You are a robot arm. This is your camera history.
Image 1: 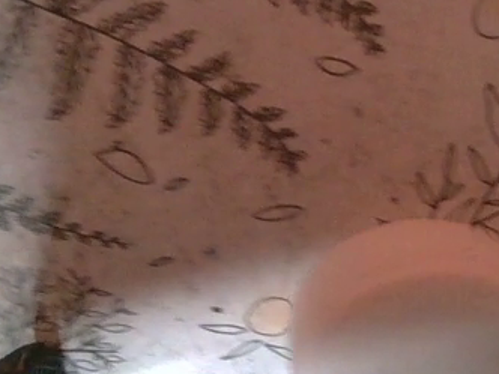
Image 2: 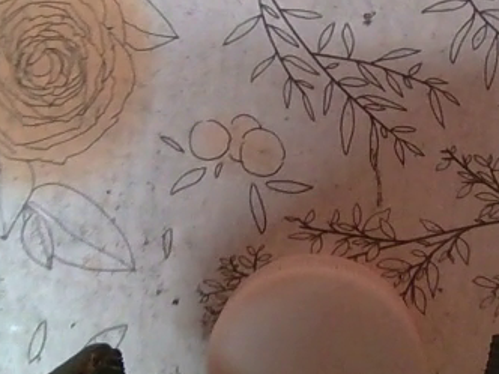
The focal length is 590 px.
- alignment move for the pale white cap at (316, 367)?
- The move is 0.1 cm right and 0.2 cm up.
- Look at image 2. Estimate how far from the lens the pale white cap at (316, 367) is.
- The depth is 9.4 cm.
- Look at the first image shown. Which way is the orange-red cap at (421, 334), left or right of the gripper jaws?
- Confirmed: right.
